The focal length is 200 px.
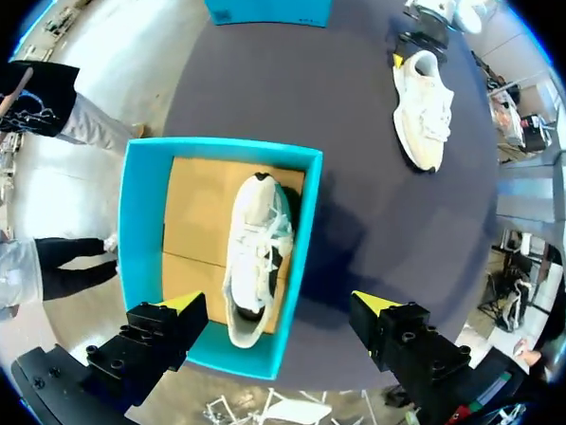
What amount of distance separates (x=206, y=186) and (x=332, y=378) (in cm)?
59.9

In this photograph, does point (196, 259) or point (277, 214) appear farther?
point (196, 259)

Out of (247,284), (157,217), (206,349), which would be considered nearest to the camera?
(247,284)

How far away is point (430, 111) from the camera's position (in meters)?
0.274

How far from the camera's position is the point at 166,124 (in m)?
0.377

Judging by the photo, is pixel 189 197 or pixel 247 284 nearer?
pixel 247 284

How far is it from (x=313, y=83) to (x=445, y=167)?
1.212 feet

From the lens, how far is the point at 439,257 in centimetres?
37.9

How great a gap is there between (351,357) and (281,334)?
29.7 cm

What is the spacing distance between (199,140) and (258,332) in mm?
311

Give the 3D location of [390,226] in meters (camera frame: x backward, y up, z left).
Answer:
(-0.378, -0.027, -0.225)

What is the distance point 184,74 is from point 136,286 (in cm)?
49.4

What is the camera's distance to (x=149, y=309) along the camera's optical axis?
0.069 metres

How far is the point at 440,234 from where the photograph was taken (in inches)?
14.78

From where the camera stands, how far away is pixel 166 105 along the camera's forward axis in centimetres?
111.7

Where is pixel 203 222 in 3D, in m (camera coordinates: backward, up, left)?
(-0.380, -0.019, 0.159)

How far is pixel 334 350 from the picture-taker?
40.1 centimetres

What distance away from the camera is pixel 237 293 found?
0.256 metres

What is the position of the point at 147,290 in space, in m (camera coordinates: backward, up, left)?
(-0.328, -0.163, 0.285)

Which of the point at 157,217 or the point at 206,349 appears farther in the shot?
the point at 157,217

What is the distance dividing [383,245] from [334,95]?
33.2 centimetres

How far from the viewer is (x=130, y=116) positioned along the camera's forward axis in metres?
1.140

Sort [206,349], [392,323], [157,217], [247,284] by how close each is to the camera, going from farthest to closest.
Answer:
[157,217], [206,349], [247,284], [392,323]
